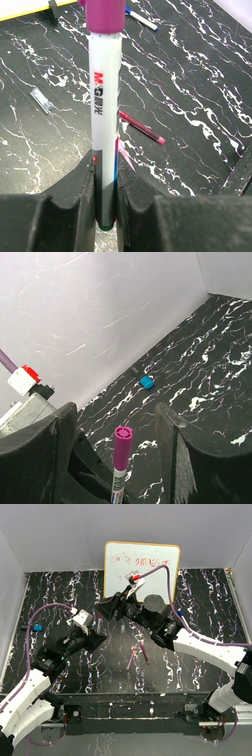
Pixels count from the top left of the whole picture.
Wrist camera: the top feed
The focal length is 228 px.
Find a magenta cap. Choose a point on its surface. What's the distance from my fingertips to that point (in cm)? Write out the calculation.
Where the fingertips would meet: at (105, 155), depth ≈ 14.9 cm
Magenta cap: at (106, 13), depth ≈ 6.0 cm
Ahead = object depth - fingertip depth = 6.0 - 14.9 = -8.9 cm
Right of the fingertips ≈ 0.2 cm
Down from the fingertips ≈ -4.8 cm
Distance = sqrt(ahead^2 + right^2 + down^2) = sqrt((-8.9)^2 + 0.2^2 + (-4.8)^2) = 10.1 cm
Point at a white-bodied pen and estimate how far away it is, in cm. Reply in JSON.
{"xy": [105, 121], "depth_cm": 7.9}
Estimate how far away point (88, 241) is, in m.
0.084
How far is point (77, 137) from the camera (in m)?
0.351
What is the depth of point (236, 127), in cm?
45.3
